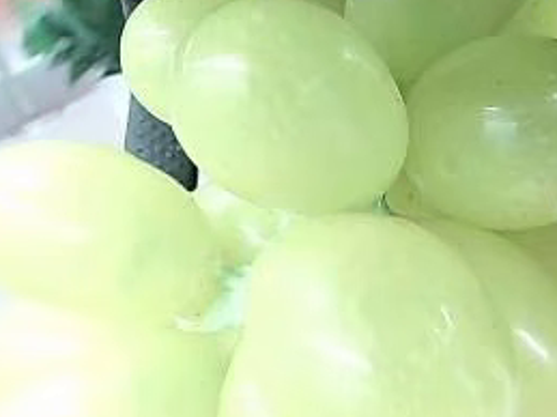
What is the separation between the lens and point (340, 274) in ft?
0.22

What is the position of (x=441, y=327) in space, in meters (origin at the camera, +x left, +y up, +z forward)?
(-0.015, -0.011, 0.063)

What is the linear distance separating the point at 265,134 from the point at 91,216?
0.02 m

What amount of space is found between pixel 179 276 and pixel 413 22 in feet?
0.13

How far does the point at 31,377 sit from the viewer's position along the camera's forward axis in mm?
78

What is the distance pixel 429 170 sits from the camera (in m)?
0.08

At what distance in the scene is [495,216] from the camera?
0.247 feet

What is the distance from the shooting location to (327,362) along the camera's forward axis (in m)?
0.06

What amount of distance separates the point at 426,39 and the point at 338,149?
0.02 m

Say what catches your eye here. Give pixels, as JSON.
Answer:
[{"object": "grapes", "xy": [312, 280]}]

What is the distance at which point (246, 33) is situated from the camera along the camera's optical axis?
0.221 feet

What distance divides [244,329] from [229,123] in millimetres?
23

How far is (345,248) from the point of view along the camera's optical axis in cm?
6.8

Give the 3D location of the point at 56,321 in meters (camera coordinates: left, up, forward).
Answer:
(0.026, -0.013, 0.080)

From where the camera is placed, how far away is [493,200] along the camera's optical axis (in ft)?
0.24
